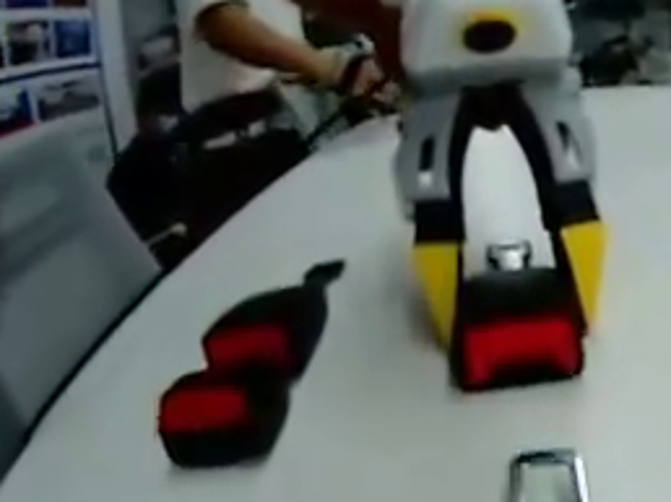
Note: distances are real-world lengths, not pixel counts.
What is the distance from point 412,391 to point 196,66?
4.237ft

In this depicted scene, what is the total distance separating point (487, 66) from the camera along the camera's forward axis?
0.766 feet

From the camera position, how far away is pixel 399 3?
249 mm

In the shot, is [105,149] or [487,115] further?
[105,149]

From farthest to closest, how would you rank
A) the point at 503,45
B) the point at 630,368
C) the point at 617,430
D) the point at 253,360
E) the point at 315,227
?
the point at 315,227, the point at 253,360, the point at 503,45, the point at 630,368, the point at 617,430

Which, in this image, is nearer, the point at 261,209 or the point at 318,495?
the point at 318,495

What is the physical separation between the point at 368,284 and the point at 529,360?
16.5cm

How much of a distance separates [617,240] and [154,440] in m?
0.297

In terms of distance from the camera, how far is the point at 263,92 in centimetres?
130.4

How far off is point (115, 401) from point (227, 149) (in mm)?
1073

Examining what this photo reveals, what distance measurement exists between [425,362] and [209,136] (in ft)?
4.020

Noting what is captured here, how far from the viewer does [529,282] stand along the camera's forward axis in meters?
0.225

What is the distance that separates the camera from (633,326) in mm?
220

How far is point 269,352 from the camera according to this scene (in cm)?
25.3

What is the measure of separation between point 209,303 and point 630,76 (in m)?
5.402

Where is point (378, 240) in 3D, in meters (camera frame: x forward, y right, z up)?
(0.433, 0.033, 0.008)

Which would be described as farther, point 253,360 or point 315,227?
point 315,227

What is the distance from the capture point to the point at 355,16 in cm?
32.5

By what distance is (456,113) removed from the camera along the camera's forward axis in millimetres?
259

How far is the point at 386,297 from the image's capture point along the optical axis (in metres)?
0.324

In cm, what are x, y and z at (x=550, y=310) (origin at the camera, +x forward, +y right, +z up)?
(19.3, 8.0, -2.2)

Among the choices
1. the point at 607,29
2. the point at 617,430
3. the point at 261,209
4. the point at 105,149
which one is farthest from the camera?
the point at 607,29

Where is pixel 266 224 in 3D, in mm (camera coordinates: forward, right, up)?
(602, -77, 30)
